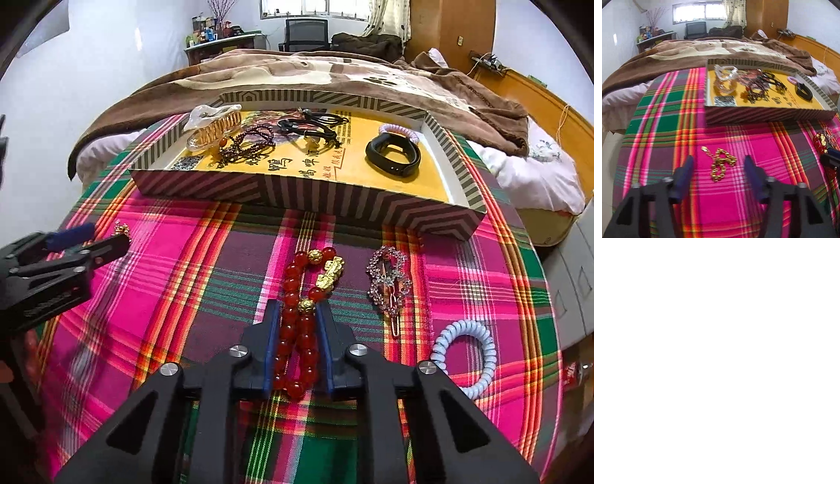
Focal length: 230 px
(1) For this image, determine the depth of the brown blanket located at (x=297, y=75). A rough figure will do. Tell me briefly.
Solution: Close to 642 mm.
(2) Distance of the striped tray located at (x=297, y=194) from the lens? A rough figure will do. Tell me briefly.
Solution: Roughly 160 mm.
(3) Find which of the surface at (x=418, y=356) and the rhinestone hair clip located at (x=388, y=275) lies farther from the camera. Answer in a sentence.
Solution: The rhinestone hair clip located at (x=388, y=275) lies farther out.
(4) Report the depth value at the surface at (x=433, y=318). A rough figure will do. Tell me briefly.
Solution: Close to 121 mm.
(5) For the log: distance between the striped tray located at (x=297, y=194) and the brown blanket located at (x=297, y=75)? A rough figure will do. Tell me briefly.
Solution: approx 757 mm
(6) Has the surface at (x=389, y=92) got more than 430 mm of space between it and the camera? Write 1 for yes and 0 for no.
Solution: 1
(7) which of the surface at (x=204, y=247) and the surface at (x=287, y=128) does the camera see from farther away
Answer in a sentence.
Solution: I think the surface at (x=287, y=128).
